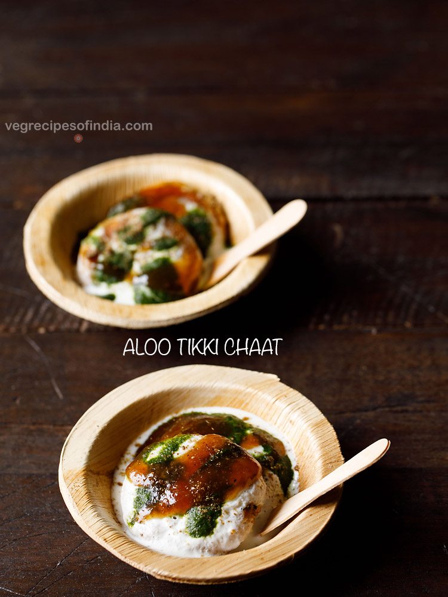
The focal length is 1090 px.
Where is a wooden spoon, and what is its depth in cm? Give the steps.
Pixel: (327, 483)
Edges: (260, 534), (389, 442)
Size in the image = √((389 − 260)² + (534 − 442)²) = 158 px
Actual size ≈ 7.4 cm
Distance from the camera = focal length × actual size / size in the image = 1090 × 7.4 / 158 = 51.1 cm
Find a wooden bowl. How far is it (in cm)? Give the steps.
Pixel: (171, 398)
Edges: (59, 467), (341, 458)
Size in the image = √((341 − 59)² + (467 − 458)²) = 282 px
Actual size ≈ 14.0 cm
Distance from the camera = focal length × actual size / size in the image = 1090 × 14.0 / 282 = 54.1 cm
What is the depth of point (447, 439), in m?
0.605
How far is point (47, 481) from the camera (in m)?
0.583
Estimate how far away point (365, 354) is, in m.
0.654
